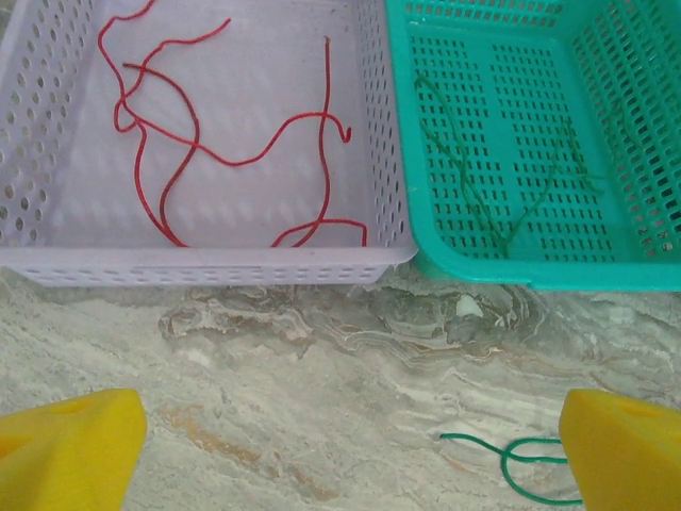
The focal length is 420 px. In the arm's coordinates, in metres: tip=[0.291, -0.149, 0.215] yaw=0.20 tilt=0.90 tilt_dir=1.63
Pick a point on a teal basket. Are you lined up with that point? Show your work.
Teal basket: at (540, 106)
Spot straight below the gripper: (301, 438)
Gap right in the image ≈ 0.222 m
Gap up in the image ≈ 0.302 m
Image right, in the arm's axes = (cos(yaw), sin(yaw)) = (cos(0.20), sin(0.20)) = (0.980, 0.199)
Image up, in the arm's axes = (-sin(yaw), cos(yaw)) = (-0.199, 0.980)
Move = gap right × image right + gap up × image up = 0.222 × (0.980, 0.199) + 0.302 × (-0.199, 0.980) = (0.157, 0.340) m
New position = tip + move = (0.291, -0.149) + (0.157, 0.340) = (0.448, 0.191) m
Distance to move = √(0.157² + 0.340²) = 0.374 m
Lined up (within 0.02 m)? 0.374 ≥ 0.02, so no
